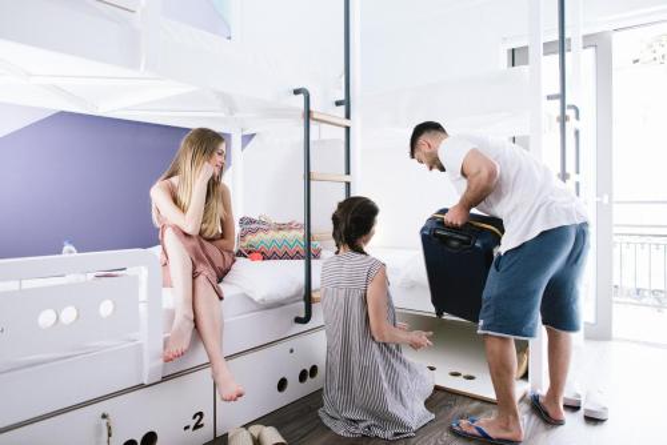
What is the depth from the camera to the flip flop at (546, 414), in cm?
196.4
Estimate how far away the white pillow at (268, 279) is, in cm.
198.4
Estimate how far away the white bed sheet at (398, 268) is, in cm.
263.3
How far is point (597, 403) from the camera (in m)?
1.959
